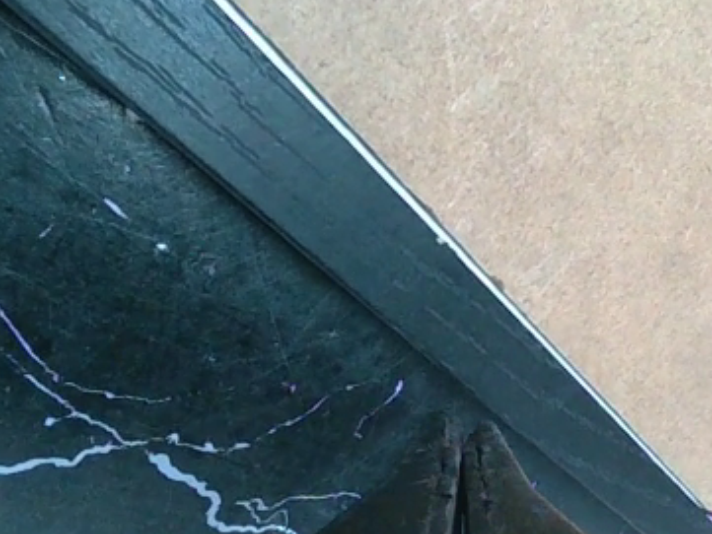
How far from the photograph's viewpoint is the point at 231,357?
0.442 feet

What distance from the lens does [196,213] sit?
0.402 ft

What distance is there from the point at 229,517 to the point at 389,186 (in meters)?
0.065

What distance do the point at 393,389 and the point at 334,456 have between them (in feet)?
0.053

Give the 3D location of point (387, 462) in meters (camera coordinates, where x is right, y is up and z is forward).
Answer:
(0.006, -0.037, 0.162)

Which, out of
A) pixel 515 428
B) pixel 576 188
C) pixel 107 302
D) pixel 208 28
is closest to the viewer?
pixel 208 28

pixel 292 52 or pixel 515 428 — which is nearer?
pixel 292 52

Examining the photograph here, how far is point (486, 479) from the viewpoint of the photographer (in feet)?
0.347

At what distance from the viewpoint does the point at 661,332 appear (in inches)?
6.74

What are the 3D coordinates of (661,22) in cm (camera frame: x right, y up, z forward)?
(5.0, 4.0, 13.6)

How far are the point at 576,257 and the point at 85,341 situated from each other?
81 mm

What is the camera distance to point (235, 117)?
10.8 cm

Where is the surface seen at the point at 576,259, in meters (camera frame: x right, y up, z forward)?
(0.039, 0.001, 0.149)

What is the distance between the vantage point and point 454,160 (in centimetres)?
12.7

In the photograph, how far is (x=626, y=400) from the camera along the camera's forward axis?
174 mm

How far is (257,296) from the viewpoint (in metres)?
0.132

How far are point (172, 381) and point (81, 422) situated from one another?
14mm

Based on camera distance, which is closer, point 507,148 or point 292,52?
point 292,52

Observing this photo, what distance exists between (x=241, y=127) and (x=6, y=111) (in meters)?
0.026

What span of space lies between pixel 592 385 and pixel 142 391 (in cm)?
8.6

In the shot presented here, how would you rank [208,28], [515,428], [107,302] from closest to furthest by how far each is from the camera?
1. [208,28]
2. [107,302]
3. [515,428]

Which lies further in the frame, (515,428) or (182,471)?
(515,428)

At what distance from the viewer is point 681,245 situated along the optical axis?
163 mm
